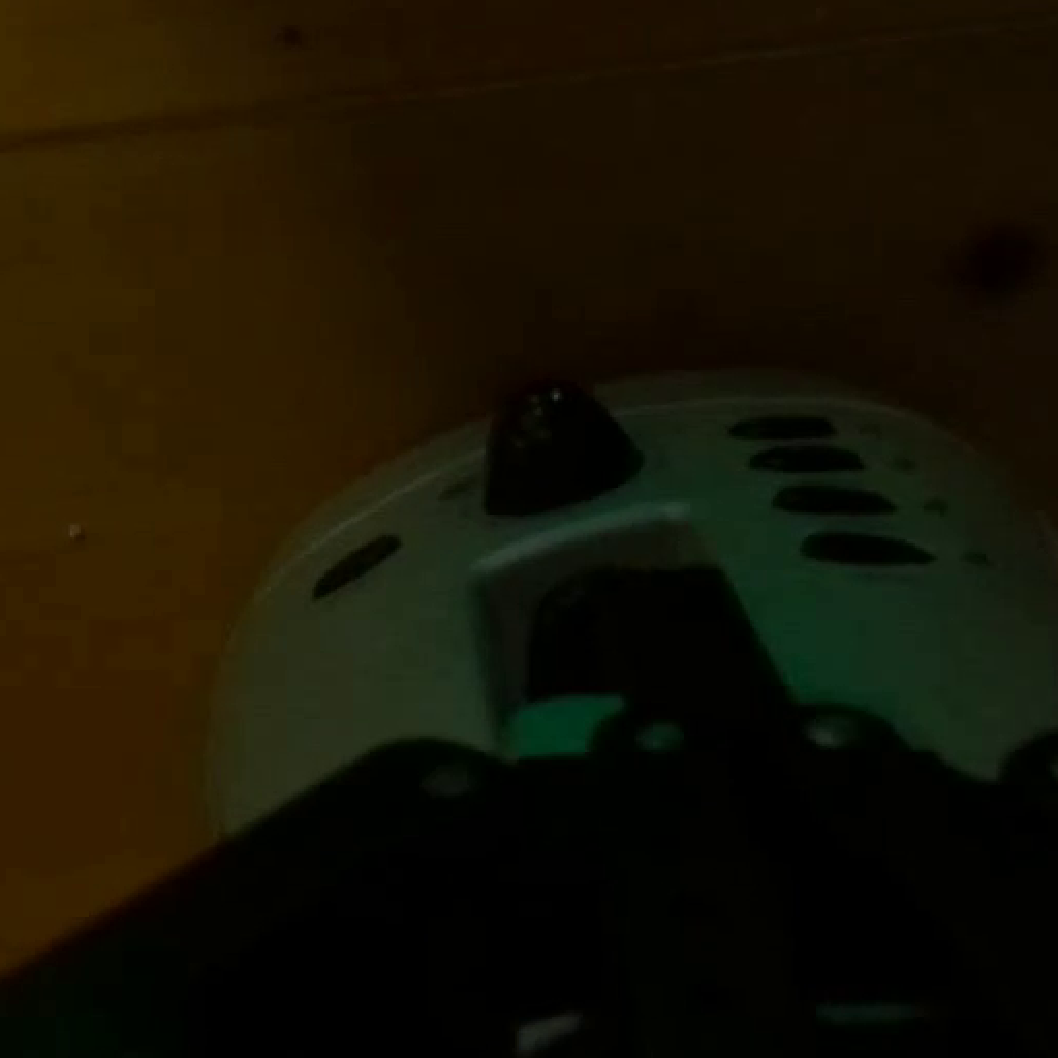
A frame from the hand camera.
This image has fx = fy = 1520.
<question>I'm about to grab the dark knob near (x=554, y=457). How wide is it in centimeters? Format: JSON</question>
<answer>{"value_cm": 2.2}</answer>
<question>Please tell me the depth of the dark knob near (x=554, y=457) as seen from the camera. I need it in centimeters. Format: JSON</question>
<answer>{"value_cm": 22.3}</answer>
